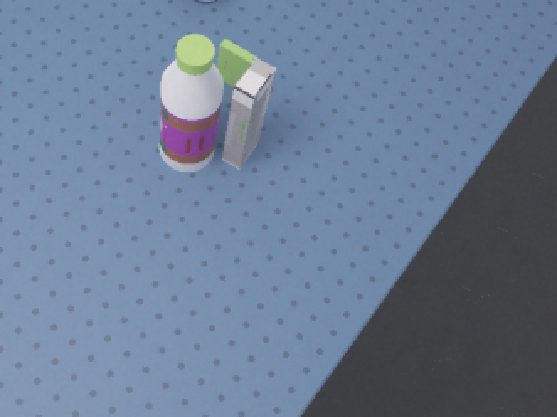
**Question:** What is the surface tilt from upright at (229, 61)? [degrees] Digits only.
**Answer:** 1

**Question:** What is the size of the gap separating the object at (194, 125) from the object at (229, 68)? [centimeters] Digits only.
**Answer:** 5.6

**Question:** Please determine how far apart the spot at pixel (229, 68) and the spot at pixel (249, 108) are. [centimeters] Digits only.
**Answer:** 12.3

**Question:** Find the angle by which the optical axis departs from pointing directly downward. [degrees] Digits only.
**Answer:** 27

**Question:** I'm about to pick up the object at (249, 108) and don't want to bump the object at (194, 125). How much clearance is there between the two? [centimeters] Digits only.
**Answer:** 0.9

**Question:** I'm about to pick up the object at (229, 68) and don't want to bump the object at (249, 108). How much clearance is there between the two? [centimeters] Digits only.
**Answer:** 4.4

